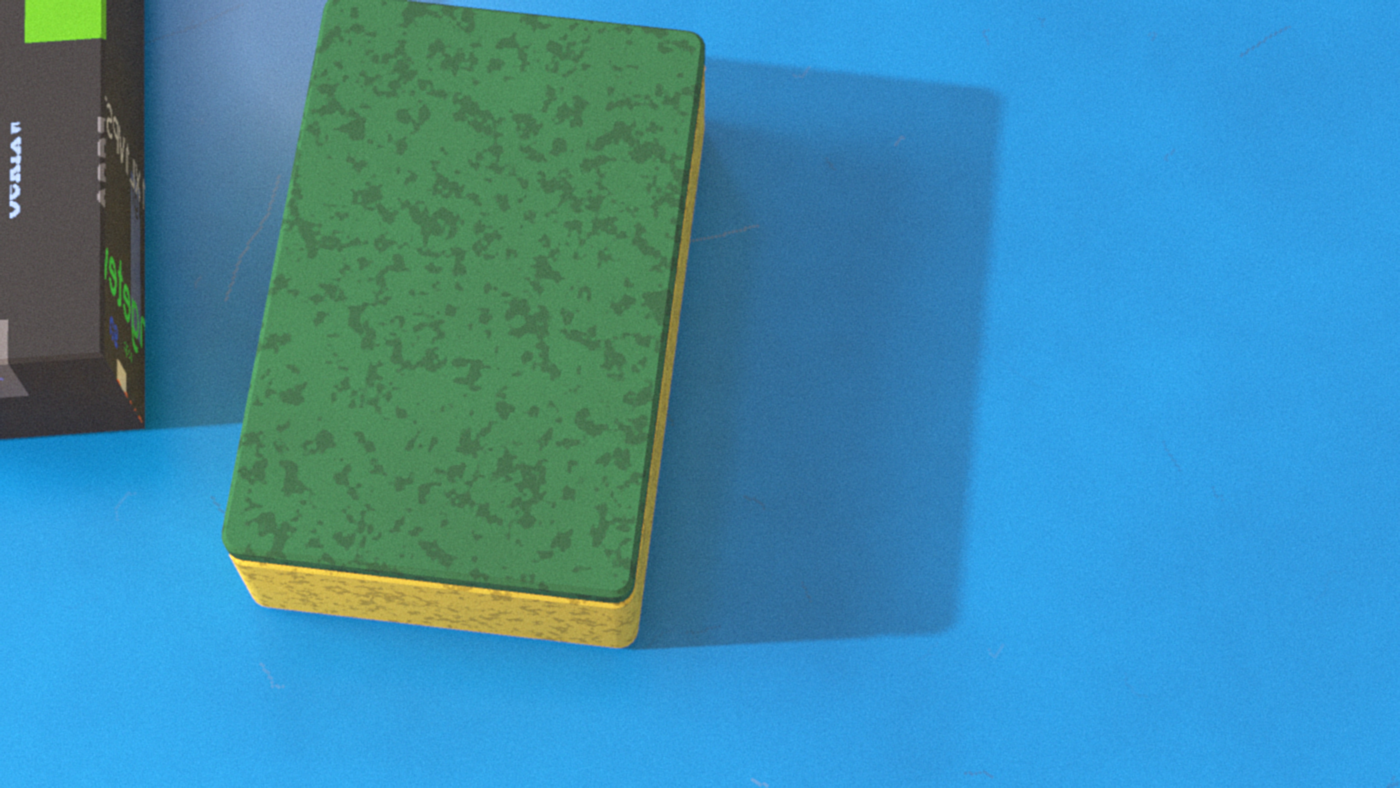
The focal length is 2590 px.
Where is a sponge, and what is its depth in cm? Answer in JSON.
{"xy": [472, 323], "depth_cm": 47.5}
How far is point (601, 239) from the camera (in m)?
0.481
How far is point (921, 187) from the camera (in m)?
0.525
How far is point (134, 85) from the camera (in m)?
0.521
